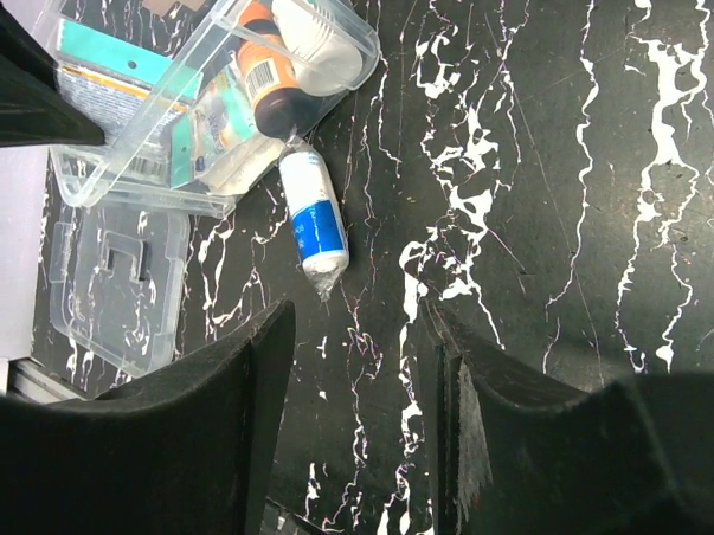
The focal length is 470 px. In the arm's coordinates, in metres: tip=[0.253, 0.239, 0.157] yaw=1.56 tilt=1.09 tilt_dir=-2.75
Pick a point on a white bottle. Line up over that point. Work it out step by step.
White bottle: at (309, 192)
Where the gripper would land: (508, 299)
Error right in the image ≈ -0.125 m
Error up in the image ≈ 0.072 m
Image right, in the arm's axes = (cos(yaw), sin(yaw)) = (cos(1.56), sin(1.56)) = (0.011, 1.000)
Image up, in the arm's axes = (-sin(yaw), cos(yaw)) = (-1.000, 0.011)
Move = error right · image right + error up · image up = -0.125 · (0.011, 1.000) + 0.072 · (-1.000, 0.011) = (-0.073, -0.124) m
New position = tip + move = (0.253, 0.239) + (-0.073, -0.124) = (0.180, 0.115) m
Length of the move = √((-0.073)² + (-0.124)²) = 0.144 m
Lined up before the move (within 0.02 m)? 0.144 ≥ 0.02, so no
